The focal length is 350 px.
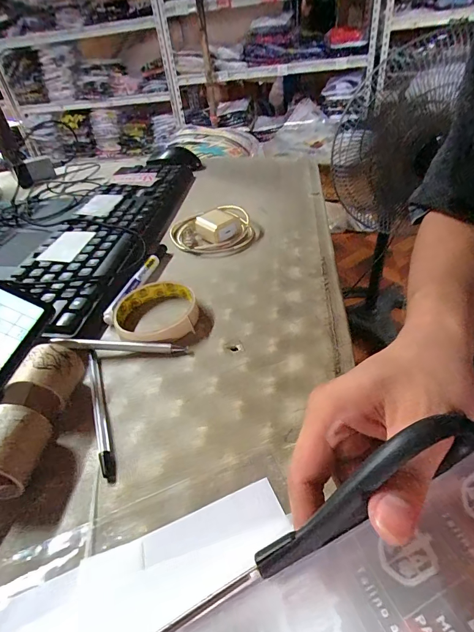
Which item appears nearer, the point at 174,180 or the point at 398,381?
the point at 398,381

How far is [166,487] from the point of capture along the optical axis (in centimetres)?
21.8

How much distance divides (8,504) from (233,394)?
0.16 meters

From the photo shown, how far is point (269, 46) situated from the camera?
2322 millimetres

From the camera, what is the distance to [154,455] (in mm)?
238

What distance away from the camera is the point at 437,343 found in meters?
0.18

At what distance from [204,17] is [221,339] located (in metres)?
2.60

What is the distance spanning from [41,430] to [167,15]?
2.71m

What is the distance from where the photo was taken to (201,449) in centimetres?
23.6

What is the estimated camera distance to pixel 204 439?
0.795 ft

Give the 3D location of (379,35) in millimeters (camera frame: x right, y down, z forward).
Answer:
(892, -1748, 2186)

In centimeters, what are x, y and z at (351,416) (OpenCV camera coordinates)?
(5.4, 4.7, 16.5)

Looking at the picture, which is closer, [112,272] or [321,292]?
[321,292]

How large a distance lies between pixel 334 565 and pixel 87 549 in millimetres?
136

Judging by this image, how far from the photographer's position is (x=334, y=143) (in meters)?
2.36

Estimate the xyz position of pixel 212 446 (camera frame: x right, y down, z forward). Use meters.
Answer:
(-0.016, 0.088, 0.237)

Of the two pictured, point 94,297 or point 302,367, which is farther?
point 94,297

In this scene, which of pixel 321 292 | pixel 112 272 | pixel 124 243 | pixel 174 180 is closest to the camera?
pixel 321 292

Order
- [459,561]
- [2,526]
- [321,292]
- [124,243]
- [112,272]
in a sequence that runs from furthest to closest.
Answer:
[124,243] > [112,272] > [321,292] > [2,526] > [459,561]

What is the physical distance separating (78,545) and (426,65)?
2769 mm

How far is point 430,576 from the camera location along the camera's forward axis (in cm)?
13.6

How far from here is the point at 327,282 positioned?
368 millimetres

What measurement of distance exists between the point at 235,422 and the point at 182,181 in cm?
49.7
